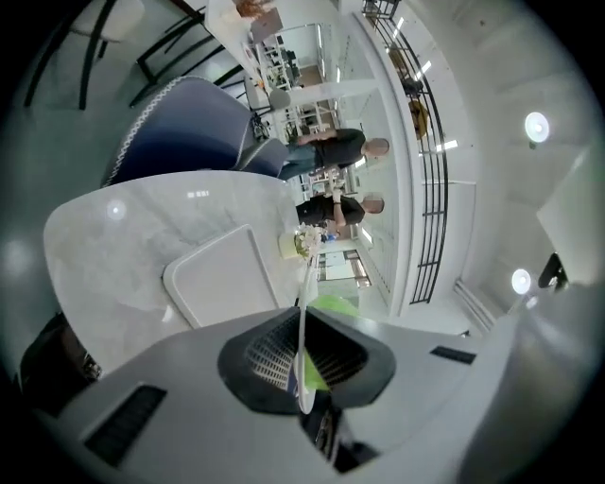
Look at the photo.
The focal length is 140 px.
nearest pick (pixel column 425, row 181, pixel column 275, row 182): pixel column 275, row 182
pixel column 285, row 120 z distance from camera: 101.1 inches
pixel column 380, row 144 depth: 42.2 inches
line length pixel column 380, row 144 to pixel column 235, row 268: 58.4 inches
closer one (pixel column 325, row 137, pixel column 364, row 118): pixel column 325, row 137
